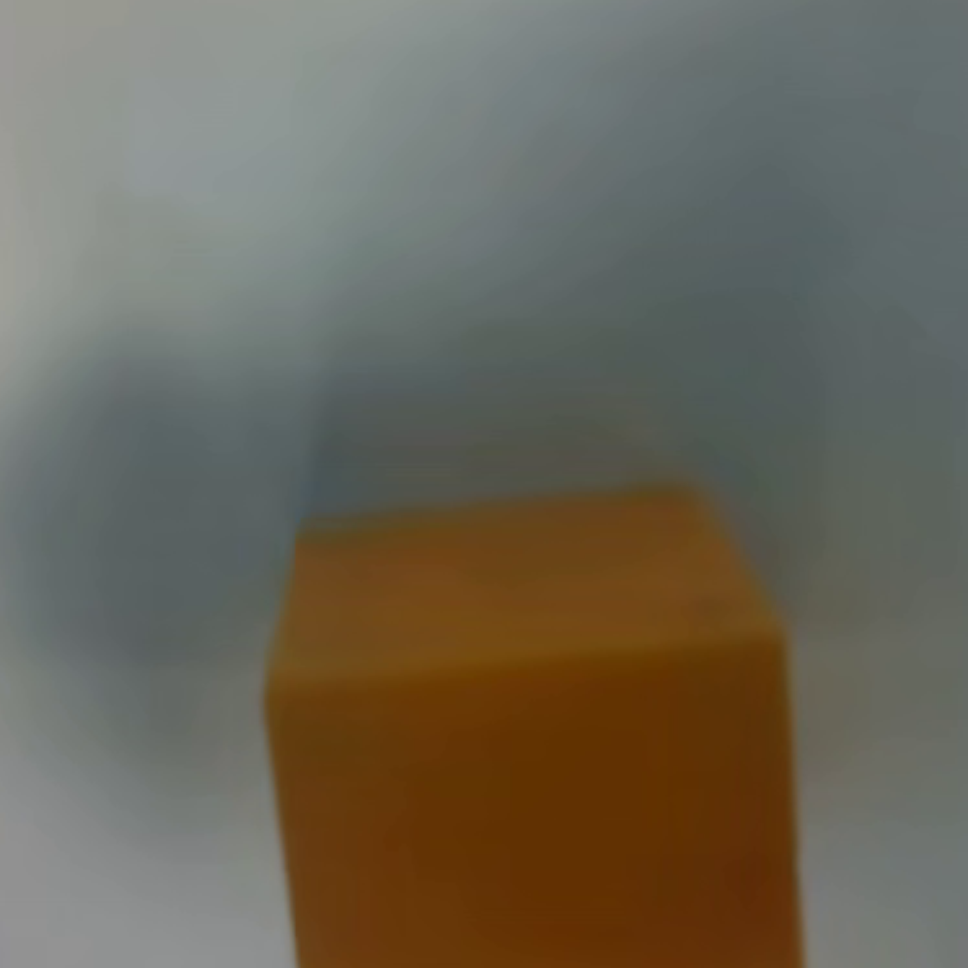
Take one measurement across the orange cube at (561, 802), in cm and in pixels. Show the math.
True size ≈ 3.9 cm
Opposite edges: (280, 818), (792, 789)
Size in the image = √((792 − 280)² + (818 − 789)²) = 513 px
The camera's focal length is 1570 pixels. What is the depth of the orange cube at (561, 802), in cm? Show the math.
Distance = focal length × true size / size in the image = 1570 × 3.9 / 513 = 11.9 cm
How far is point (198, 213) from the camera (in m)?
0.15
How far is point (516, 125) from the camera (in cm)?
15.0
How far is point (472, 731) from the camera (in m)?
0.12
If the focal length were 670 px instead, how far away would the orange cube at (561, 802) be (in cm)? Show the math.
Distance = focal length × true size / size in the image = 670 × 3.9 / 513 = 5.1 cm
